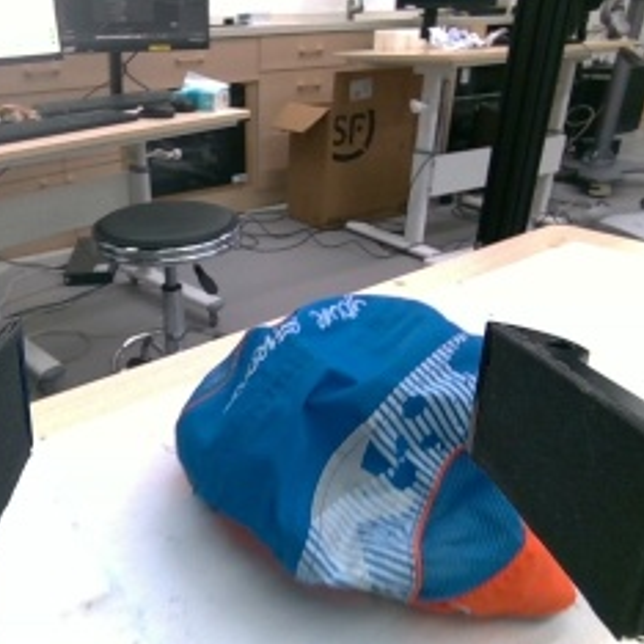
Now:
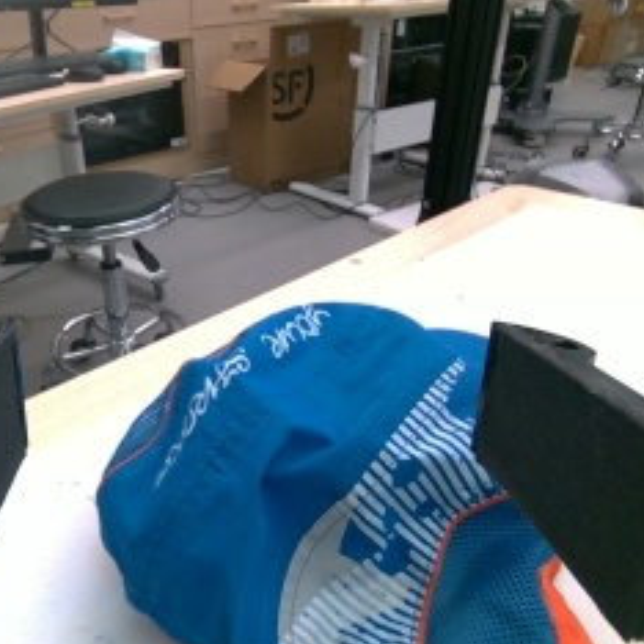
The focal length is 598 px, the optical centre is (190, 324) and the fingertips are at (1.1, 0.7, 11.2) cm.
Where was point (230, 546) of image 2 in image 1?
[279, 448]
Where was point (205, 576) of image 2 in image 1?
[259, 468]
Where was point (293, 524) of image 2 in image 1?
[327, 441]
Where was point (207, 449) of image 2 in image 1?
[265, 384]
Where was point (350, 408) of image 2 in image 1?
[375, 364]
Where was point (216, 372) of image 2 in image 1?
[274, 332]
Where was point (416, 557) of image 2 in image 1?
[421, 476]
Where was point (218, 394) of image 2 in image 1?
[275, 346]
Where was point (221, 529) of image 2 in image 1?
[273, 437]
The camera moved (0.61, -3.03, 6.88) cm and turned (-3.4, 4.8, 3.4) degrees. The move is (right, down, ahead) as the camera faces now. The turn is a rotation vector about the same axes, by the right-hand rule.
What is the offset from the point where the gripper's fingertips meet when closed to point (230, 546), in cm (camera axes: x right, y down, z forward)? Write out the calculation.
In image 1: (279, 448)
Lens distortion: small
Corrected for the turn = (279, 448) rotated by (3.4, -4.8, -3.4) degrees = (234, 407)
Shift in y = 407 − 546 = -139 px
Pixels from centre = 407 − 324 = 83 px
Depth = (focal length × move down − pixels from centre × move ahead) / shift = (598 × (-3.03) − 83 × 6.88) / (-139) = (-1811.94 − 571.04) / (-139) = -2382.98 / (-139) = 17.1 cm
Right of the camera = (x − centre x) × depth / focal length = (230 − 190) × 17.1 / 598 = 1.1 cm
Down from the camera = (y − centre y) × depth / focal length = (546 − 324) × 17.1 / 598 = 6.3 cm
From the fingertips = (right, down, depth) − fingertips = (1.1, 6.3, 17.1) − (1.1, 0.7, 11.2) = (0.0, 5.6, 5.9) cm
Is that point where the fingertips would close? no
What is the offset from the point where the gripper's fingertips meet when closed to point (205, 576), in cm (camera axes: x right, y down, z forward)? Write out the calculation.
In image 1: (259, 468)
Lens distortion: small
Corrected for the turn = (259, 468) rotated by (3.4, -4.8, -3.4) degrees = (215, 427)
Shift in y = 427 − 576 = -149 px
Pixels from centre = 427 − 324 = 103 px
Depth = (focal length × move down − pixels from centre × move ahead) / shift = (598 × (-3.03) − 103 × 6.88) / (-149) = (-1811.94 − 708.64) / (-149) = -2520.58 / (-149) = 16.9 cm
Right of the camera = (x − centre x) × depth / focal length = (205 − 190) × 16.9 / 598 = 0.4 cm
Down from the camera = (y − centre y) × depth / focal length = (576 − 324) × 16.9 / 598 = 7.1 cm
From the fingertips = (right, down, depth) − fingertips = (0.4, 7.1, 16.9) − (1.1, 0.7, 11.2) = (-0.7, 6.4, 5.7) cm
Is that point where the fingertips would close? no
